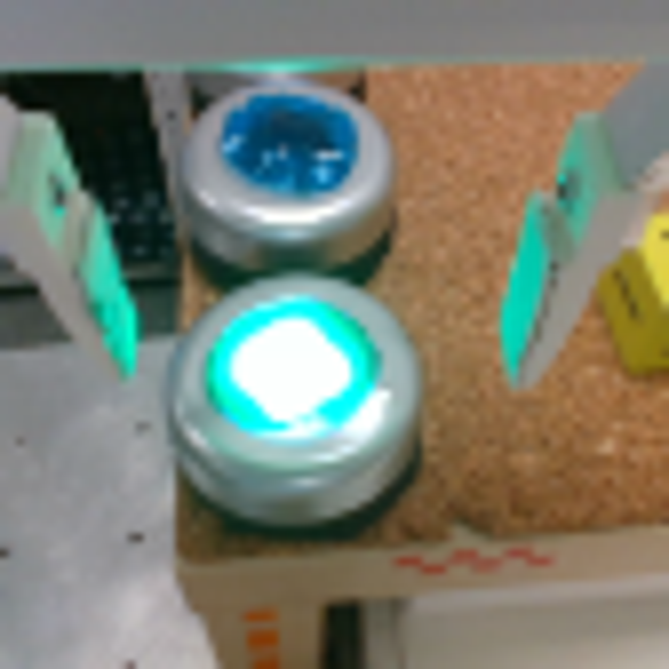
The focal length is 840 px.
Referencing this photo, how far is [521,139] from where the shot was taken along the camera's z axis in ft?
1.056

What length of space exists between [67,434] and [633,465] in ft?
1.943

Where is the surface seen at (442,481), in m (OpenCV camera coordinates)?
(0.028, 0.042, 0.239)

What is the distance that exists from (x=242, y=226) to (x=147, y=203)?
5.403 feet

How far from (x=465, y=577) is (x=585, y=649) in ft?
0.381

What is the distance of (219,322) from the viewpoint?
22.8cm

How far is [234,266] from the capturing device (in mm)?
262

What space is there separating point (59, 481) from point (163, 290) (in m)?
1.106

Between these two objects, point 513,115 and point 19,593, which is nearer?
point 513,115

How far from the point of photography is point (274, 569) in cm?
23.3

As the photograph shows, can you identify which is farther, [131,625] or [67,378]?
[67,378]

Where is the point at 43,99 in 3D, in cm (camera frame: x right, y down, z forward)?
(-59.0, -46.7, 167.0)

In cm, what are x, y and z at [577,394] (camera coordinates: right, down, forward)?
(7.2, 1.8, 25.6)

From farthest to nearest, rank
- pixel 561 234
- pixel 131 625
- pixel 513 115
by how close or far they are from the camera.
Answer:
pixel 131 625 > pixel 513 115 > pixel 561 234

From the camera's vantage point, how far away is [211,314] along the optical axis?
23.2 centimetres

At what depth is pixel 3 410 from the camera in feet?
2.459

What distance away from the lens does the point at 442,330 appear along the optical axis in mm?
270

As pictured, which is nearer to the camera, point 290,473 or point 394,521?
point 290,473

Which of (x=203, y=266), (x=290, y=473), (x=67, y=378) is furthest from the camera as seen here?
(x=67, y=378)

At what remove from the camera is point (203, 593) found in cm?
24.1

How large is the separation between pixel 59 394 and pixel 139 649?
244mm

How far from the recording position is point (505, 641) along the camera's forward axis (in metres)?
0.333

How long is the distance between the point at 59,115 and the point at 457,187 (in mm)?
1518
